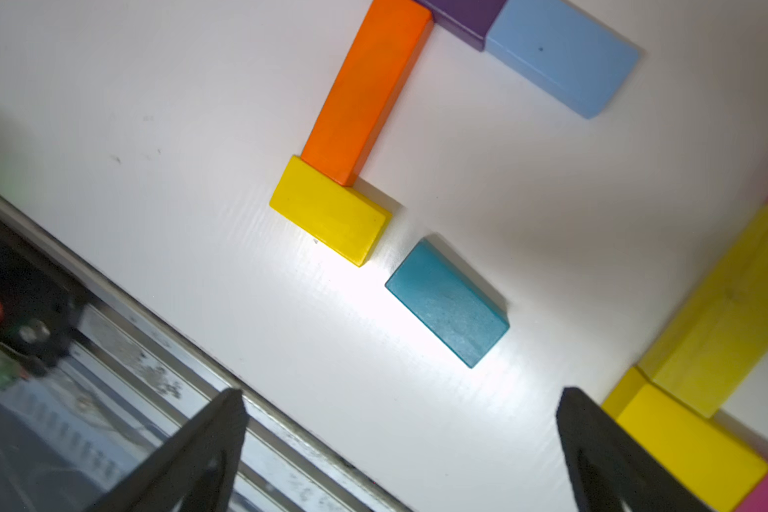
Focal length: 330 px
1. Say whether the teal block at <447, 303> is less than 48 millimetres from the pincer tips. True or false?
False
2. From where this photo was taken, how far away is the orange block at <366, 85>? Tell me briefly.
Roughly 167 millimetres.
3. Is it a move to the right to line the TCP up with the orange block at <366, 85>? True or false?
False
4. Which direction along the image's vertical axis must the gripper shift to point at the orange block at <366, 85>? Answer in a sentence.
I'd say up.
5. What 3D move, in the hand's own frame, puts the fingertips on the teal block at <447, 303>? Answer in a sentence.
The gripper should go 26 millimetres to the right, 20 millimetres down and 72 millimetres forward.
